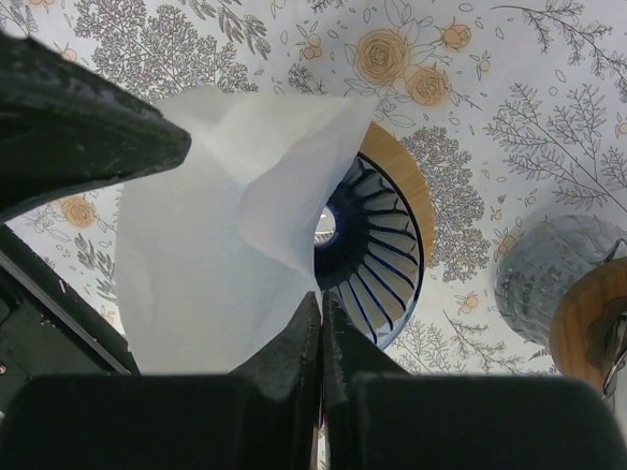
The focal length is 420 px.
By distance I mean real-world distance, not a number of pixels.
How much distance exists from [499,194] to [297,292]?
24.7 cm

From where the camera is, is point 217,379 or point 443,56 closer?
point 217,379

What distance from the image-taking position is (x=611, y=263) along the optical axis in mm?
240

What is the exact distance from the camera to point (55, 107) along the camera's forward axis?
63mm

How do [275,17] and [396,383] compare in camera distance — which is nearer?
[396,383]

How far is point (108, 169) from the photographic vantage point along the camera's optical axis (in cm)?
8.6

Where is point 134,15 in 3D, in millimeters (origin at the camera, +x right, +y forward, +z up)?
(-136, 325, 167)

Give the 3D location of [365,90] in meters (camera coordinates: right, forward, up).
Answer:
(0.040, 0.323, 0.110)

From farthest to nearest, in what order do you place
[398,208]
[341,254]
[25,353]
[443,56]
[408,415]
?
[25,353] → [443,56] → [341,254] → [398,208] → [408,415]

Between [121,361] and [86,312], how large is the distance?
58 mm

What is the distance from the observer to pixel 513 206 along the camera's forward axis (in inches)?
13.16

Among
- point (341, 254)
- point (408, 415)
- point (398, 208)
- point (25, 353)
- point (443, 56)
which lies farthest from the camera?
point (25, 353)

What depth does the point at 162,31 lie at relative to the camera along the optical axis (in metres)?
0.33

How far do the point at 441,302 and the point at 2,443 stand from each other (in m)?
0.36

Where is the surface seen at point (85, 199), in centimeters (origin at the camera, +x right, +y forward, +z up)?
(-19.6, 36.6, 3.1)

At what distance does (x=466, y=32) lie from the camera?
306 mm

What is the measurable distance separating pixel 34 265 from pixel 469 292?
1.295 ft

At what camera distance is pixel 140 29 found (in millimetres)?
327

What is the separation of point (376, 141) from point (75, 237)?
1.005 feet

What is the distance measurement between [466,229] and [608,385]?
16.9cm

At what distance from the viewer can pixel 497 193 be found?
13.11 inches

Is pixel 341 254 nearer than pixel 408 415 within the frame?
No

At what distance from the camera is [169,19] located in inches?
12.74
